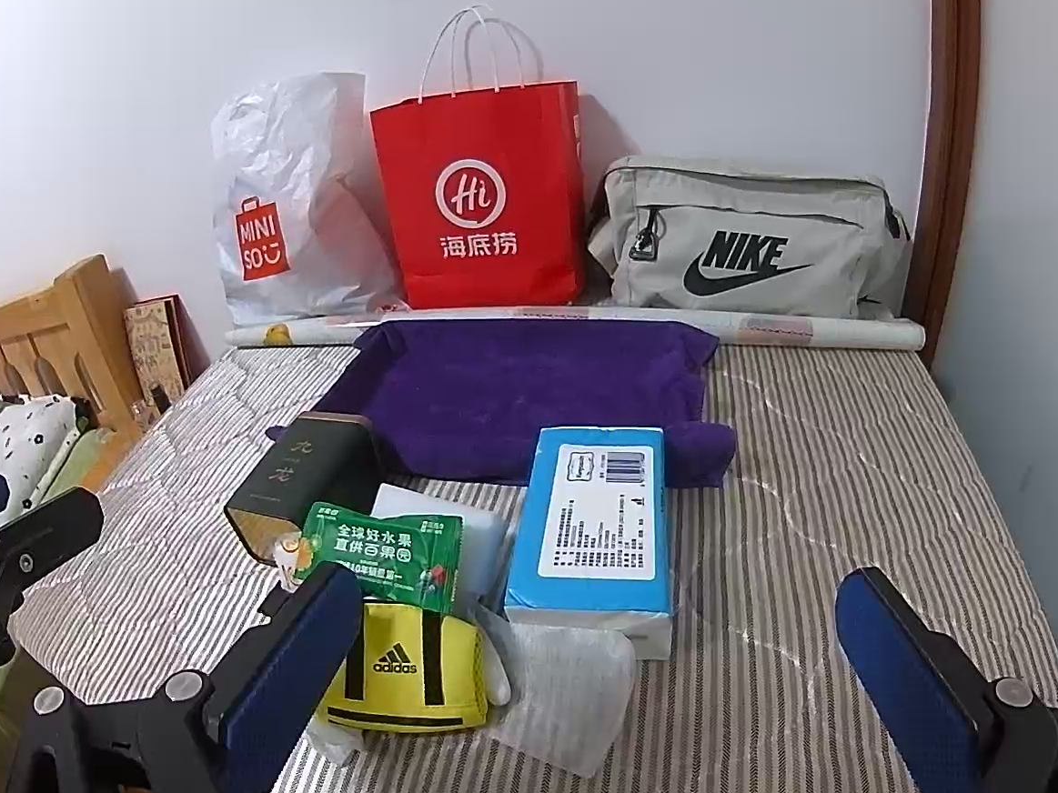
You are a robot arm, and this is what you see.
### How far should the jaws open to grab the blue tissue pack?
8.9 centimetres

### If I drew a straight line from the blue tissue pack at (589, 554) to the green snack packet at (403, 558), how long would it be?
11.0 centimetres

